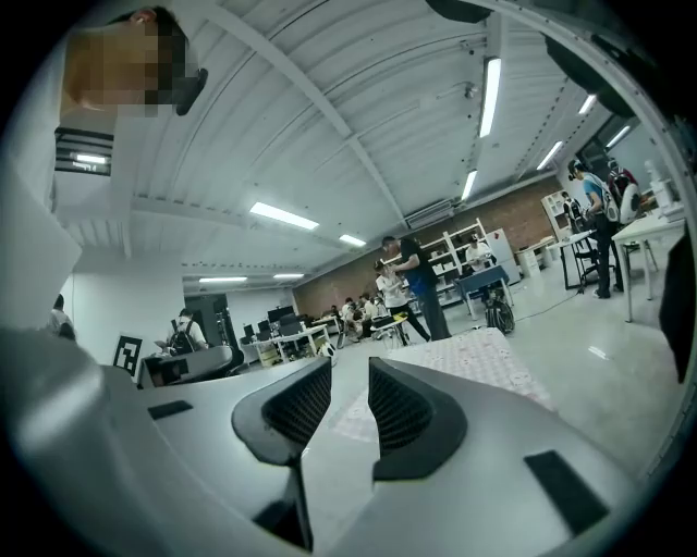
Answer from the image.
Measure how far the tablecloth at pixel (479,364) and the surface at (259,254) are from each other.
Answer:
4.53 m
camera distance: the tablecloth at pixel (479,364) less than the surface at (394,177)? Write 1 for yes and 0 for no.
Answer:
1
What's the camera-distance offset of the surface at (469,304) beyond the surface at (387,149)?
Answer:
0.49 m
how much further is the surface at (259,254) than the surface at (376,136) from the cam
Answer:
2.16 m
Depth of the surface at (291,175) from the viewer?
Answer:
2.03 m
